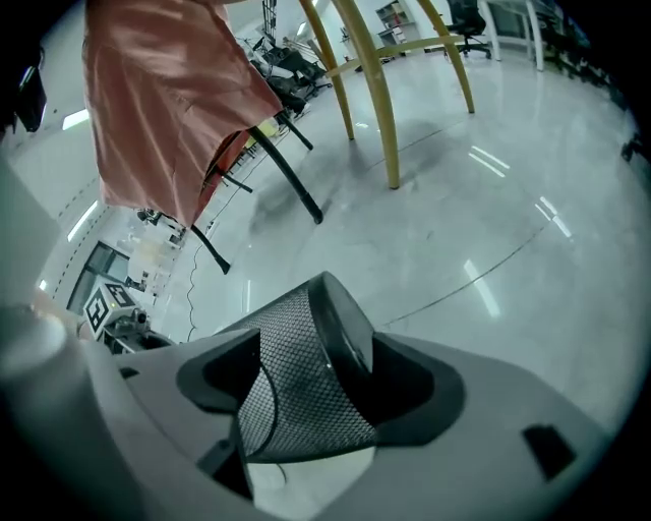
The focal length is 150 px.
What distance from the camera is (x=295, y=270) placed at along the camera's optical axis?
1.328 feet

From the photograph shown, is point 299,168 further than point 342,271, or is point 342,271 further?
point 299,168

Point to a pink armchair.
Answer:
(163,92)

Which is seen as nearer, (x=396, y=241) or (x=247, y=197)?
(x=396, y=241)

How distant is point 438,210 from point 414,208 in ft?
0.166

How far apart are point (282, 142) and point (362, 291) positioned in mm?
1485

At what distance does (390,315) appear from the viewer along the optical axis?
236mm

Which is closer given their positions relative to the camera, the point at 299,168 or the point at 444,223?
the point at 444,223

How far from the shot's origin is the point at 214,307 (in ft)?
1.944

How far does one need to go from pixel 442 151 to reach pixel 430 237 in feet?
0.917

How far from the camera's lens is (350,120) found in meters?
0.475

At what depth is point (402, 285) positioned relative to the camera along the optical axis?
0.246m

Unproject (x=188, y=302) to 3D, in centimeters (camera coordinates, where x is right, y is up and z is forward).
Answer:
(-87.9, -29.2, 81.9)

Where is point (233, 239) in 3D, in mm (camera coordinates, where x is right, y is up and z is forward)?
(-472, 105, 766)

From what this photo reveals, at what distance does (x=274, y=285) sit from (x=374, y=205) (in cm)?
34.5

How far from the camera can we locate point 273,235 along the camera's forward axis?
21.42 inches

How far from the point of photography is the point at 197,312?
687 mm

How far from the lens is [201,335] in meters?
0.566
